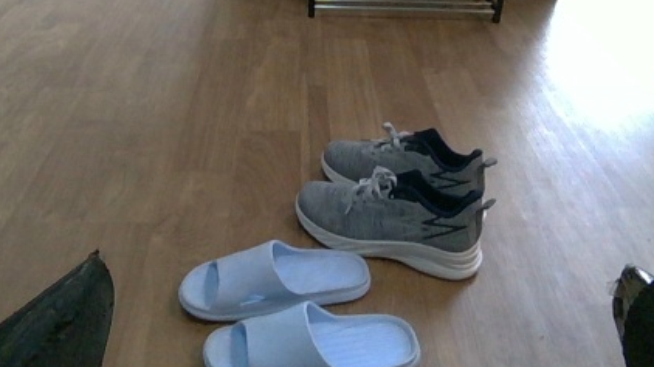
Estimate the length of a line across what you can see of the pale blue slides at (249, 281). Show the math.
Real size ≈ 21.9 cm
Endpoints: (179, 293), (364, 262)
Size in the image = √((364 − 179)² + (293 − 262)²) = 188 px
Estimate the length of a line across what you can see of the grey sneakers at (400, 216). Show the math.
Real size ≈ 23.3 cm
Endpoints: (302, 189), (480, 238)
Size in the image = √((480 − 302)² + (238 − 189)²) = 185 px
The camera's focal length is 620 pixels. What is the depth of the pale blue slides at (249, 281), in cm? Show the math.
Distance = focal length × real size ÷ size in the image = 620 × 21.9 ÷ 188 = 72.2 cm
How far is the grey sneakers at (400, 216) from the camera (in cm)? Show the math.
Distance = focal length × real size ÷ size in the image = 620 × 23.3 ÷ 185 = 78.1 cm
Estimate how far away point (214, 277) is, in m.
0.70
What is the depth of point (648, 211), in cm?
88.7
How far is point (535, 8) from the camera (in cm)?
160.3
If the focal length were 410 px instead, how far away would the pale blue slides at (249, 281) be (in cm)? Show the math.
Distance = focal length × real size ÷ size in the image = 410 × 21.9 ÷ 188 = 47.8 cm
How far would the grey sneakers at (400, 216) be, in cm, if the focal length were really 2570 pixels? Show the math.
Distance = focal length × real size ÷ size in the image = 2570 × 23.3 ÷ 185 = 323.7 cm
